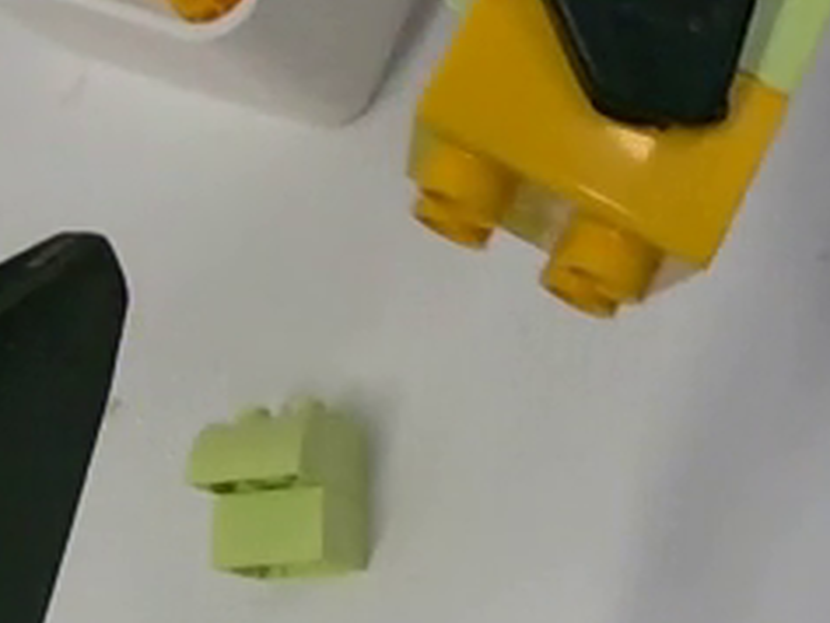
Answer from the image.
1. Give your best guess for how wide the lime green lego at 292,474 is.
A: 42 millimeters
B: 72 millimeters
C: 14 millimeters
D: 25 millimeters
A
